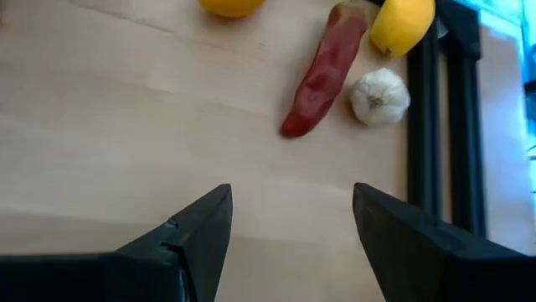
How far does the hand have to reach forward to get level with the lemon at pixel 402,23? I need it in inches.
around 7.0 in
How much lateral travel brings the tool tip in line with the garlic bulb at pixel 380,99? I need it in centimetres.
right by 8.5 cm
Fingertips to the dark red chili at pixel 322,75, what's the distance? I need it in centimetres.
around 14.2 cm
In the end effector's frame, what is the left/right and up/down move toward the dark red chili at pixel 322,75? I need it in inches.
right by 1.4 in and up by 1.4 in
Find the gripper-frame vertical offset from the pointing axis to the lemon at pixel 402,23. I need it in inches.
up by 3.0 in
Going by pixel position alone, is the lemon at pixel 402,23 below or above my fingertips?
above
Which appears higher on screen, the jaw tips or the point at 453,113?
the point at 453,113
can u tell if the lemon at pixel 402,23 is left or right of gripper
right
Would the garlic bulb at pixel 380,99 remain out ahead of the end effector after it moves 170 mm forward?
no
